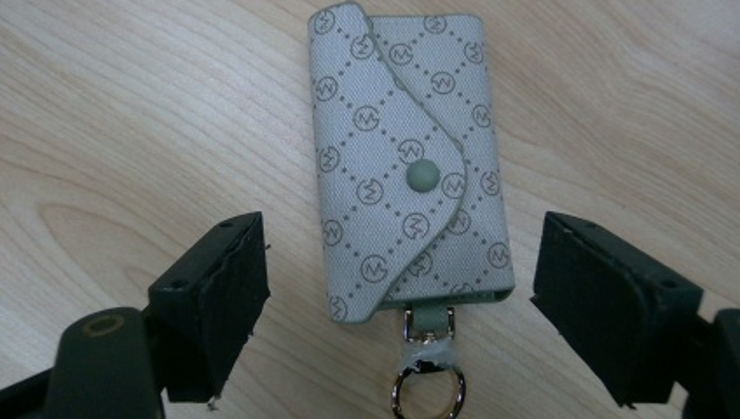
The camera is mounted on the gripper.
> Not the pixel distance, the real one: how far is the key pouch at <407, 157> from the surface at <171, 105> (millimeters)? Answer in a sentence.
The surface at <171, 105> lies at a distance from the key pouch at <407, 157> of about 94 millimeters.
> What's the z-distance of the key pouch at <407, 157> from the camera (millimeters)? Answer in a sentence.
Along the camera's viewing axis, the key pouch at <407, 157> is 122 millimeters out.
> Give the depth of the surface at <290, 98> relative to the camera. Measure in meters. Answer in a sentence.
The range from the camera to the surface at <290, 98> is 0.15 meters.
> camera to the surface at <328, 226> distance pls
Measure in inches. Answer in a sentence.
The camera is separated from the surface at <328, 226> by 5 inches.
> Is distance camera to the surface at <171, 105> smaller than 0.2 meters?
yep
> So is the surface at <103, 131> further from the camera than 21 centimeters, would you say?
nope
